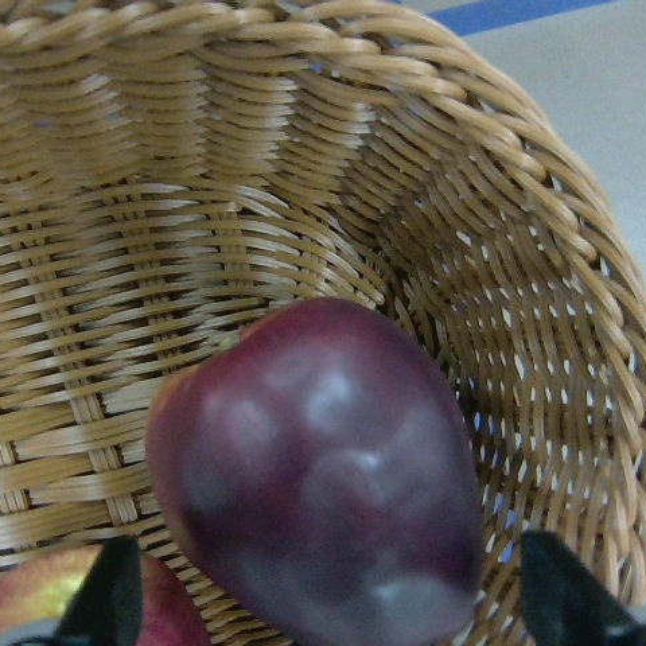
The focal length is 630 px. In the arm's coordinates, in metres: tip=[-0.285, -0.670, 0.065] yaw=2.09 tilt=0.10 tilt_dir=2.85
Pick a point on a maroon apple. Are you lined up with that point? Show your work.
Maroon apple: at (311, 463)
Going straight down, the gripper lands at: (326, 548)
Error right in the image ≈ -0.005 m
Error up in the image ≈ 0.026 m
Image right, in the arm's axes = (cos(yaw), sin(yaw)) = (cos(2.09), sin(2.09)) = (-0.496, 0.868)
Image up, in the arm's axes = (-sin(yaw), cos(yaw)) = (-0.868, -0.496)
Move = error right · image right + error up · image up = -0.005 · (-0.496, 0.868) + 0.026 · (-0.868, -0.496) = (-0.020, -0.017) m
Goal = tip + move = (-0.285, -0.670) + (-0.020, -0.017) = (-0.305, -0.687) m
Distance to move = √((-0.020)² + (-0.017)²) = 0.026 m
Lined up (within 0.02 m)? 0.026 ≥ 0.02, so no
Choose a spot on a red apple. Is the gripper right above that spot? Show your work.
Red apple: at (37, 591)
Going straight down, the gripper lands at: (326, 548)
Error right in the image ≈ -0.078 m
Error up in the image ≈ -0.016 m
Image right, in the arm's axes = (cos(yaw), sin(yaw)) = (cos(2.09), sin(2.09)) = (-0.496, 0.868)
Image up, in the arm's axes = (-sin(yaw), cos(yaw)) = (-0.868, -0.496)
Move = error right · image right + error up · image up = -0.078 · (-0.496, 0.868) + (-0.016) · (-0.868, -0.496) = (0.053, -0.060) m
Goal = tip + move = (-0.285, -0.670) + (0.053, -0.060) = (-0.232, -0.730) m
Distance to move = √(0.053² + (-0.060)²) = 0.080 m
Lined up (within 0.02 m)? 0.080 ≥ 0.02, so no
